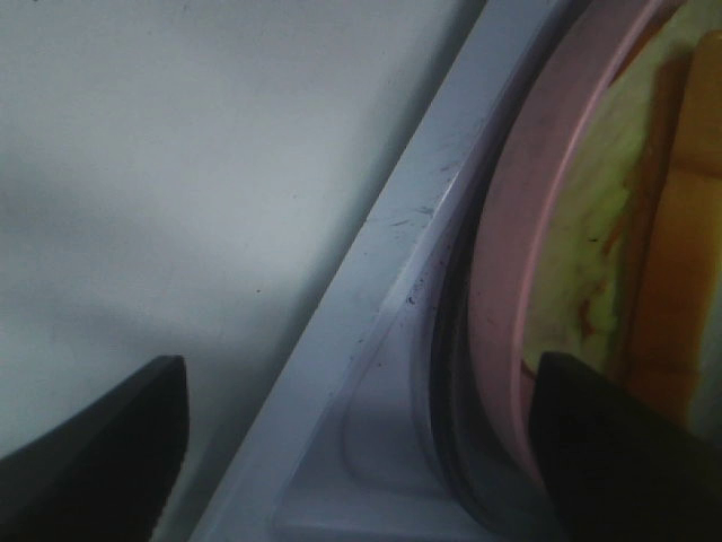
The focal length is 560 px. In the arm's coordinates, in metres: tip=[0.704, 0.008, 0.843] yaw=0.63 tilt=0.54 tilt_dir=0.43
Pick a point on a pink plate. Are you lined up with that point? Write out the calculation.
Pink plate: pixel (547, 130)
Going straight down, the gripper lands at: (220, 238)
Error right in the picture ~ 0.073 m
Error up in the picture ~ 0.043 m
Picture right, in the arm's axes = (cos(yaw), sin(yaw)) = (cos(0.63), sin(0.63)) = (0.808, 0.589)
Picture up, in the arm's axes = (-sin(yaw), cos(yaw)) = (-0.589, 0.808)
Move = error right * picture right + error up * picture up = 0.073 * (0.808, 0.589) + 0.043 * (-0.589, 0.808) = (0.034, 0.078) m
New position = tip + move = (0.704, 0.008) + (0.034, 0.078) = (0.738, 0.086) m
Distance to move = sqrt(0.034**2 + 0.078**2) = 0.085 m
Lined up (within 0.02 m)? 0.085 >= 0.02, so no
